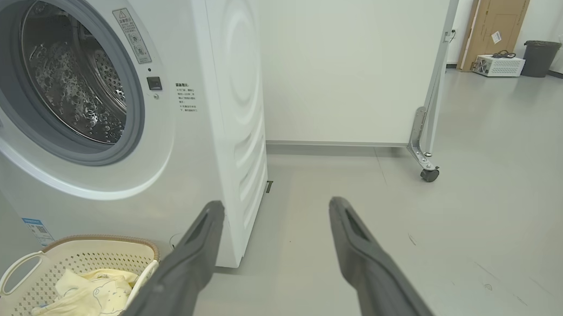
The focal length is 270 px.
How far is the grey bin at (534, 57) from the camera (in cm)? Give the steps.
Physical size: about 26.8 cm
Opposite edges: (523, 56), (553, 60)
Size in pixels = sqrt((553 - 523)^2 + (60 - 56)^2) = 30 px
Distance from the camera = focal length * physical size / size in pixels = 270 * 26.8 / 30 = 241.2 cm
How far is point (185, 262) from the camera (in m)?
0.081
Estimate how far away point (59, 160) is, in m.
0.578
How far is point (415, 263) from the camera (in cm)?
68.9
